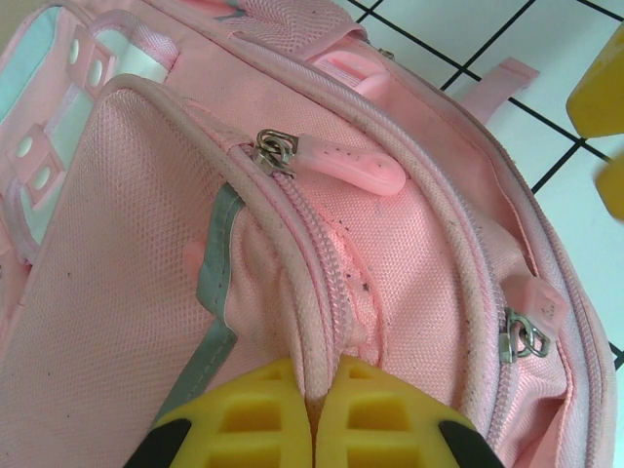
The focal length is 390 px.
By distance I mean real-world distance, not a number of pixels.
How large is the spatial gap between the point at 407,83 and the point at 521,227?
92 millimetres

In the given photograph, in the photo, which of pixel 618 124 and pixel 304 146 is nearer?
pixel 304 146

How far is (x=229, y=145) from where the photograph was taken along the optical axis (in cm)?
9.1

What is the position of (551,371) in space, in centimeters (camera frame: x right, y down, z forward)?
(6.8, 3.8, 10.7)

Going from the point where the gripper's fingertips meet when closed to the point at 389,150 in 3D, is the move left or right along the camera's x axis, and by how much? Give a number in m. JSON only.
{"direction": "right", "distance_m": 0.020}

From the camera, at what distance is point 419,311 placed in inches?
3.65

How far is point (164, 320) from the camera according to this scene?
11.2 centimetres

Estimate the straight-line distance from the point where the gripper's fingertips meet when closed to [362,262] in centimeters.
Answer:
3.0

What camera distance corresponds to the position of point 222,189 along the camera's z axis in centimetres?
9.2

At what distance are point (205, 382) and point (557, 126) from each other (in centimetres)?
28.4

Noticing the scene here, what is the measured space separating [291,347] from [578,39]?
0.334 meters

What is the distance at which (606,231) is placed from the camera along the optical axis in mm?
242

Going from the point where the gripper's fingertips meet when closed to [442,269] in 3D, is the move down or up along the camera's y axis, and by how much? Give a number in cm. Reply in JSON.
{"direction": "up", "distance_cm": 2.6}

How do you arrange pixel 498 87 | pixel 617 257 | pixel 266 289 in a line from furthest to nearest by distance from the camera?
pixel 498 87 > pixel 617 257 > pixel 266 289

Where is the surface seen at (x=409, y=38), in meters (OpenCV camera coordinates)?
(0.082, -0.162, 0.314)

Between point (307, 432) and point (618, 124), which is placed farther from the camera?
point (618, 124)

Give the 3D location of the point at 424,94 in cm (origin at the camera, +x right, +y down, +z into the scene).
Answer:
(5.4, -6.7, 18.1)

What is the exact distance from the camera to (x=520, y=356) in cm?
9.5

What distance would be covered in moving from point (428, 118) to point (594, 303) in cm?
16.2

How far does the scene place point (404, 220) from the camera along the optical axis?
9.8cm

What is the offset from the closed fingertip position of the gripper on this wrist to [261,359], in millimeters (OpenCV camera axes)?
(-13, -4, 1)

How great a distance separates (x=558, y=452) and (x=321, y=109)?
12.5 cm

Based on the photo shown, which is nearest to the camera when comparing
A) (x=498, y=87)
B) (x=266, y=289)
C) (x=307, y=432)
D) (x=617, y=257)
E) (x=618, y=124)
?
(x=307, y=432)

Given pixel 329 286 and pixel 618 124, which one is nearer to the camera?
pixel 329 286

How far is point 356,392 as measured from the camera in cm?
7.3

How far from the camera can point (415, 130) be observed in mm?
177
